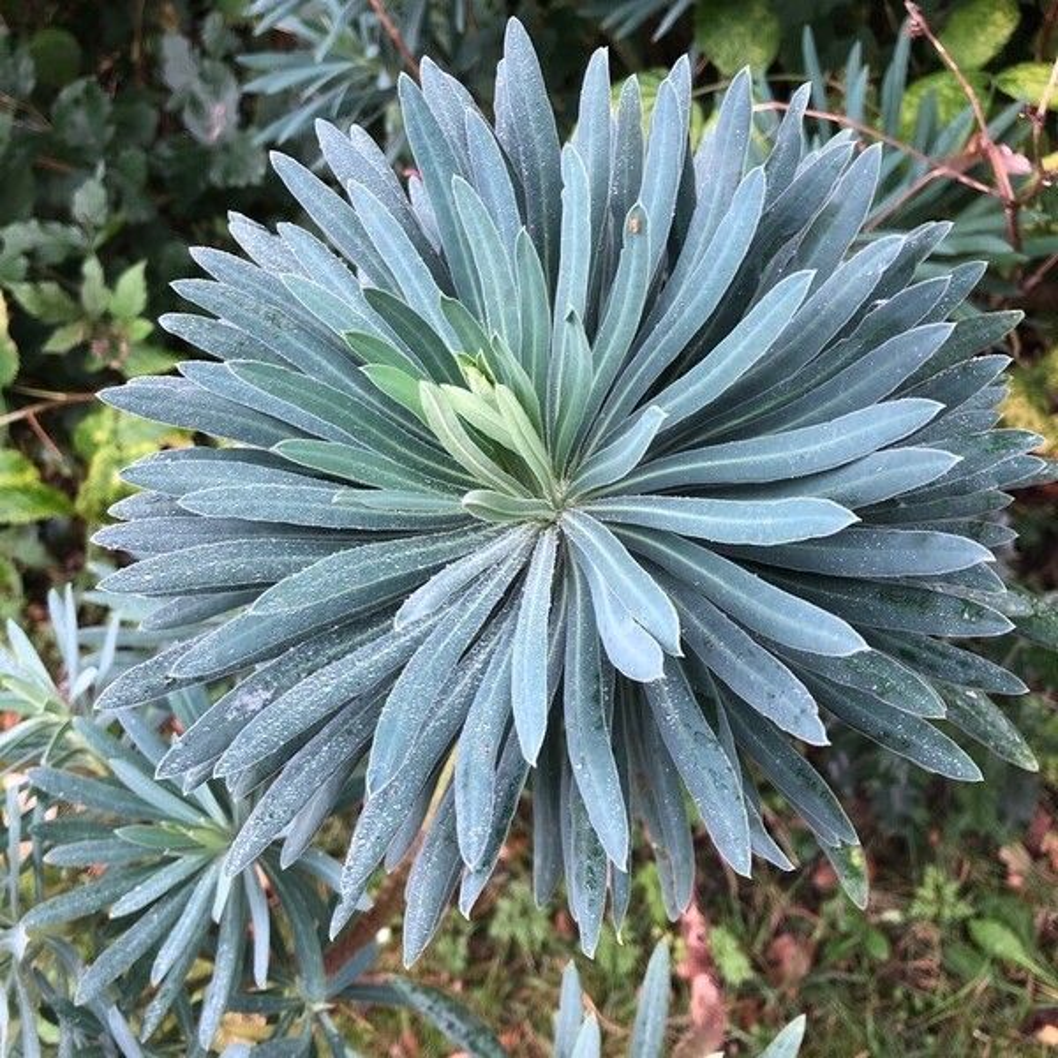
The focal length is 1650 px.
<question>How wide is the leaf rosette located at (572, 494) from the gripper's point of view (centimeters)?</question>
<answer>approximately 19.4 centimeters</answer>
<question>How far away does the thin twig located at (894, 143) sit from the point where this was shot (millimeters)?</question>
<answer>approximately 418 millimeters</answer>
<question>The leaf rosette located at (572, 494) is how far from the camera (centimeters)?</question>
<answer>approximately 34.8 centimeters</answer>
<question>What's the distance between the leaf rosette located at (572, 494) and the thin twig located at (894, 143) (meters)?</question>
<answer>approximately 0.142 meters</answer>
